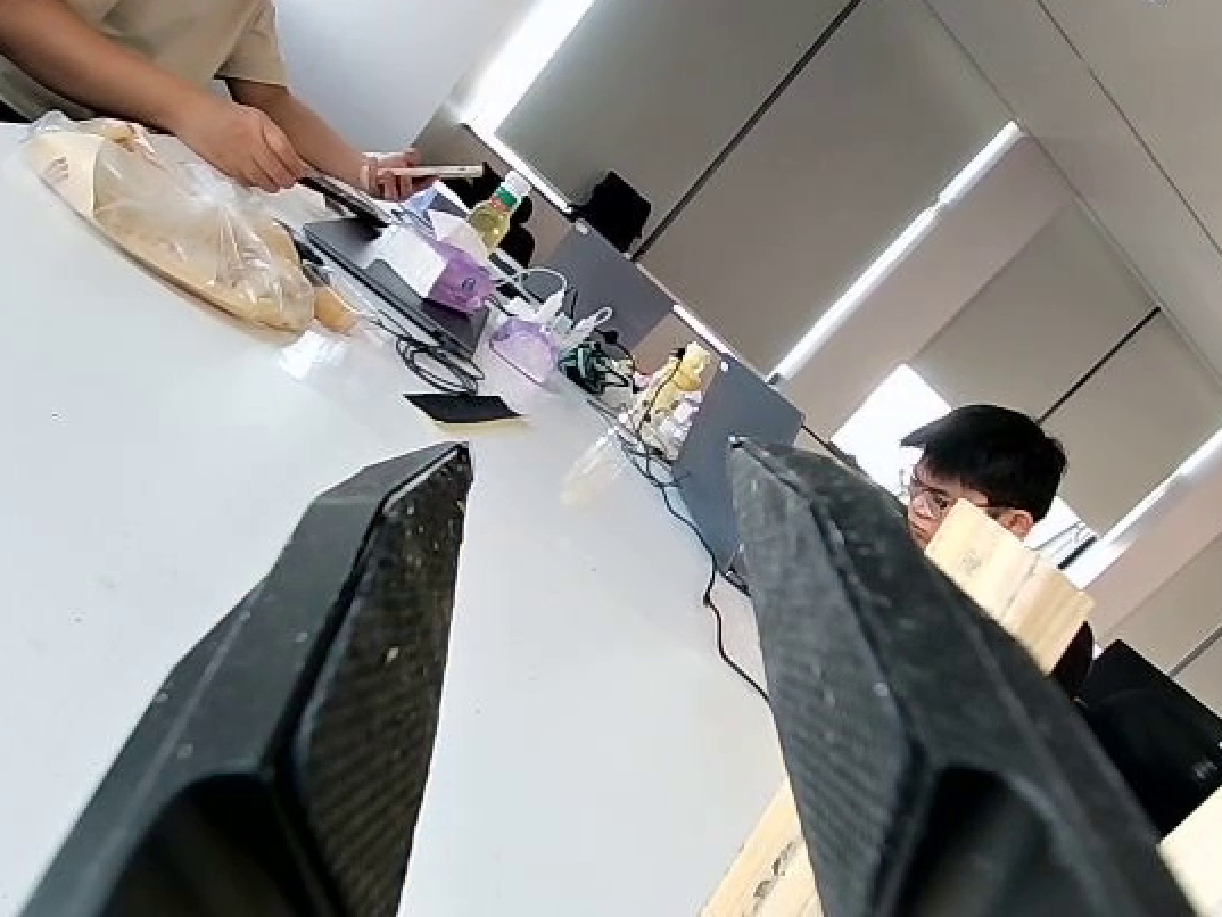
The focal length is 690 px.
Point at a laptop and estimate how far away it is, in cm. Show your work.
Location: (344, 240)
Edge pixels: (320, 220), (479, 338)
Apparent span = √((479 - 320)² + (338 - 220)²) = 198 px
Actual span ≈ 23.9 cm
Depth = focal length × actual span / apparent span = 690 × 23.9 / 198 = 83.3 cm
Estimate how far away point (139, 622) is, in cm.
25.6
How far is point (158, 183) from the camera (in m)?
0.490
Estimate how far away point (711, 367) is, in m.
1.166
